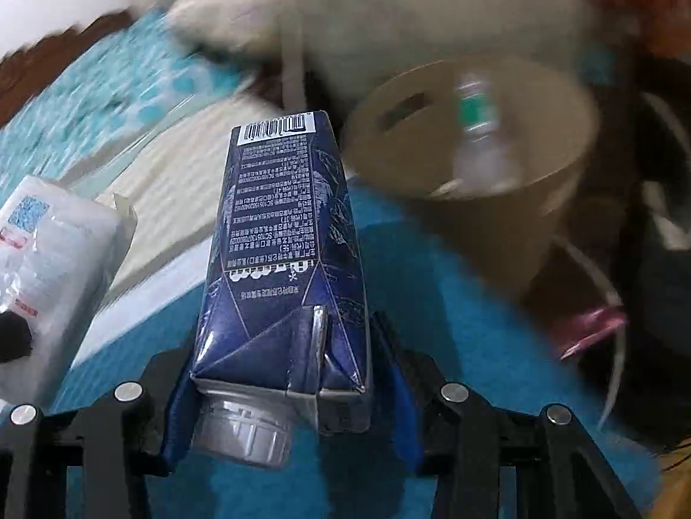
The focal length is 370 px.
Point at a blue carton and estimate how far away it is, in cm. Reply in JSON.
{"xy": [282, 352], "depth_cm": 8.2}
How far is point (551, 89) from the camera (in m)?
0.242
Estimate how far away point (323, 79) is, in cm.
53.6
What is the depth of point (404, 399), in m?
0.074
